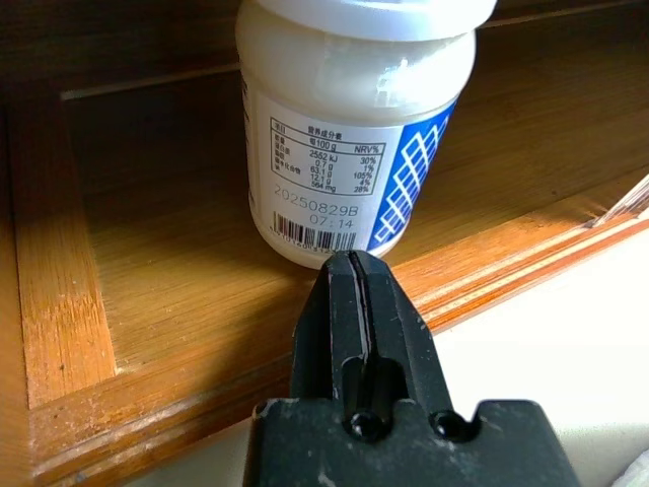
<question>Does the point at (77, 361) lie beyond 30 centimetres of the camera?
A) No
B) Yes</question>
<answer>A) No</answer>
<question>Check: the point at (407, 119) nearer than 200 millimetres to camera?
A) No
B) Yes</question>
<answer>B) Yes</answer>
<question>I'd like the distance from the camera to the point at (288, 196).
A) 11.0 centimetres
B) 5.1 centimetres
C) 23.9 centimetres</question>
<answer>A) 11.0 centimetres</answer>
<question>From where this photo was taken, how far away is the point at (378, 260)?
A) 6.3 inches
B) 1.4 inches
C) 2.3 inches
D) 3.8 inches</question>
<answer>D) 3.8 inches</answer>
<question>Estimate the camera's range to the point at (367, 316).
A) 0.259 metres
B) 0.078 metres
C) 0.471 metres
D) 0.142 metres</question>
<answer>B) 0.078 metres</answer>
